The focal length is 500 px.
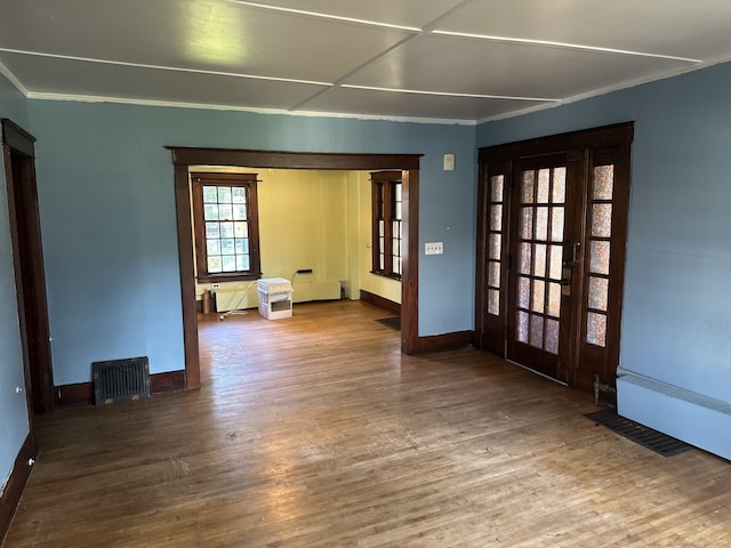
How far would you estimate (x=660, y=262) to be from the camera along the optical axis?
12.0 feet

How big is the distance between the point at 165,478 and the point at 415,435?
5.54ft

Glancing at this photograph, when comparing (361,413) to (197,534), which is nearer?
(197,534)

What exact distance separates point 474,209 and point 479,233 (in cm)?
28

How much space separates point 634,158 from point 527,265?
1.47m

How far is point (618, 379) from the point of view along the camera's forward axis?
3.90m

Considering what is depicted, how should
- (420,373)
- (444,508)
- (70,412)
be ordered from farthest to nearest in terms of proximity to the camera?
(420,373)
(70,412)
(444,508)

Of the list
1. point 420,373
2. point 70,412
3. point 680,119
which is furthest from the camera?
point 420,373

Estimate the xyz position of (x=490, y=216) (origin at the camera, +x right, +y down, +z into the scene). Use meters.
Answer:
(1.35, -0.62, 5.44)

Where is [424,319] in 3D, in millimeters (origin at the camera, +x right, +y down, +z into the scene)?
(652, 500, 5578)

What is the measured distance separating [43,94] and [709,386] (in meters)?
5.31

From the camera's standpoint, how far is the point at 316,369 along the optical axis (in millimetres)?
5141

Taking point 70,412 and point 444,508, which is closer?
point 444,508

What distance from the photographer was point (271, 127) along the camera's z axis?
4684 mm

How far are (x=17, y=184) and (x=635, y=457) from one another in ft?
15.8

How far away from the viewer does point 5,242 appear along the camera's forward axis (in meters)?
2.96

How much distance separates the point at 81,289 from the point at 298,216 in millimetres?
4606

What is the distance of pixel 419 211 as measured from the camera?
5.40 meters

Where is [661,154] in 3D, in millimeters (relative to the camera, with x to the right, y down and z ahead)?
(2119, -853, 3596)

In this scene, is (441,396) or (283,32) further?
(441,396)

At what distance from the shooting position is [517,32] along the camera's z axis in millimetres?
2594

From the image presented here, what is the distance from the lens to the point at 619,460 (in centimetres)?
325

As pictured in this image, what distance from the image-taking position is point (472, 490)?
9.66 ft
